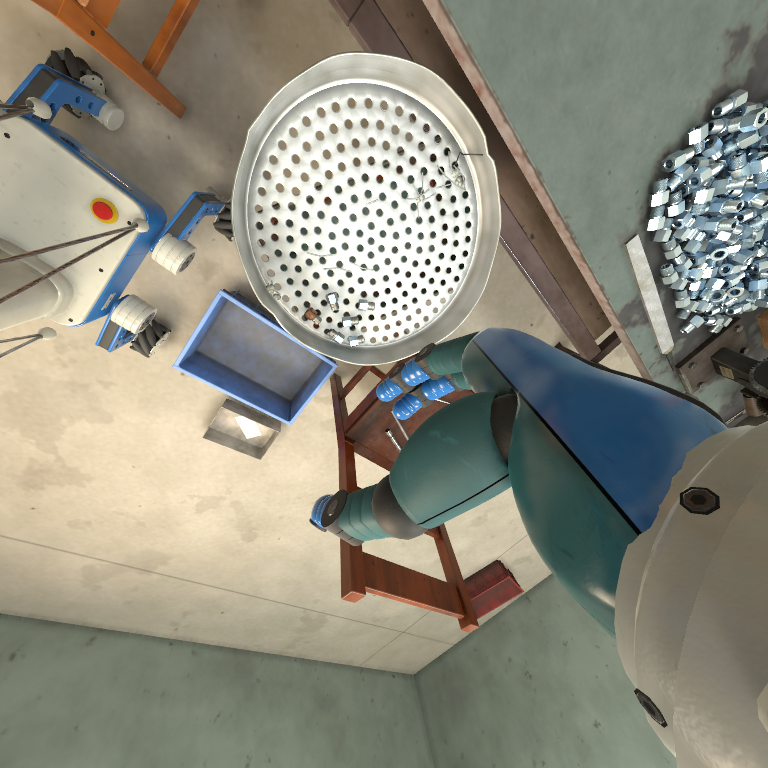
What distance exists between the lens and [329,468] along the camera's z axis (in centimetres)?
150.4

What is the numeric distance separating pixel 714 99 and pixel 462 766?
3771mm

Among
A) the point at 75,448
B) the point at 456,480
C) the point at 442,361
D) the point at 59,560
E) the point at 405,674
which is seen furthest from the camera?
the point at 405,674

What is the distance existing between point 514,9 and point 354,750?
3463 millimetres

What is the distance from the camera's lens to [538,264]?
103.1cm

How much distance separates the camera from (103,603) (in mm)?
1600

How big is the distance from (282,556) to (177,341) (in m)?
1.326

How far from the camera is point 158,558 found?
153.7 cm

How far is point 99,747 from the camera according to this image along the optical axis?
55.14 inches

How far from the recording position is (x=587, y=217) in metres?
0.429

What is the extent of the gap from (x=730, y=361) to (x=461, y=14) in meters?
0.728

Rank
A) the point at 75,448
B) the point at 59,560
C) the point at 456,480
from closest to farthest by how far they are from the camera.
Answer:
the point at 456,480
the point at 75,448
the point at 59,560

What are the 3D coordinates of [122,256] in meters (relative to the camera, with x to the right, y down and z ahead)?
(-0.586, -0.286, 0.671)

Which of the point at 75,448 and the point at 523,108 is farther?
the point at 75,448

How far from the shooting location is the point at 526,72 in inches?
13.31

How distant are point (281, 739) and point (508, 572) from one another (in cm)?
181.4

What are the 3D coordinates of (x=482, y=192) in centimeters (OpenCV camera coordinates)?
(17.5, -34.0, 53.2)

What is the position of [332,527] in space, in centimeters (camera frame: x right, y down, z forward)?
(-2.0, 5.7, 11.9)

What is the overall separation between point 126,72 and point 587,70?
81.0cm

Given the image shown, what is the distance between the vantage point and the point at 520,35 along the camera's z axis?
0.322 metres

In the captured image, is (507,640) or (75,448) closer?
(75,448)

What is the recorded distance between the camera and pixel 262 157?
0.454 metres
